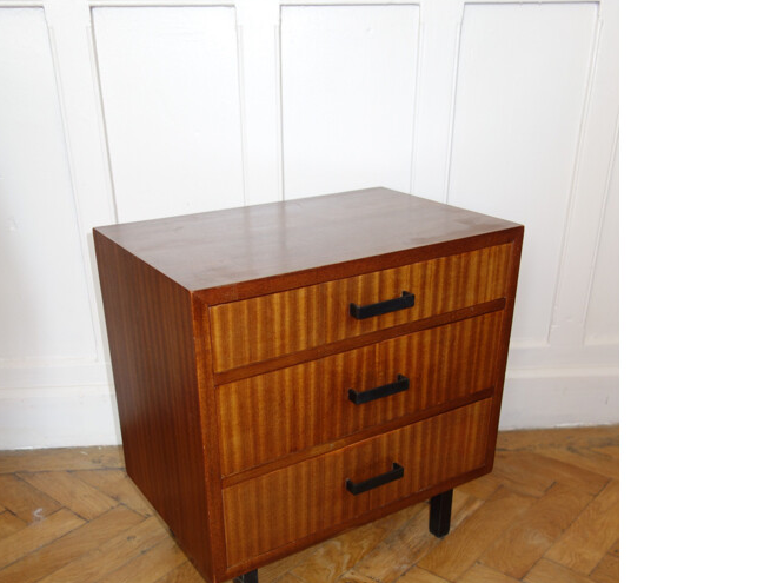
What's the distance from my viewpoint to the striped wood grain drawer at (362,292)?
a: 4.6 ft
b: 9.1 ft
a
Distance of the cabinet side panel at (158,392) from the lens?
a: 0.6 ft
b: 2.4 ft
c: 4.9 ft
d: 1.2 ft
c
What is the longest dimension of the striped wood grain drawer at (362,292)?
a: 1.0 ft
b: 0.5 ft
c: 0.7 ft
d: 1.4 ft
d
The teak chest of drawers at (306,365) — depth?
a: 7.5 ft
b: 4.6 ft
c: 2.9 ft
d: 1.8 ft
b
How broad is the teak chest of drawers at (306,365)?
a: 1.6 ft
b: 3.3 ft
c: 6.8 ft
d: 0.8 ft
a
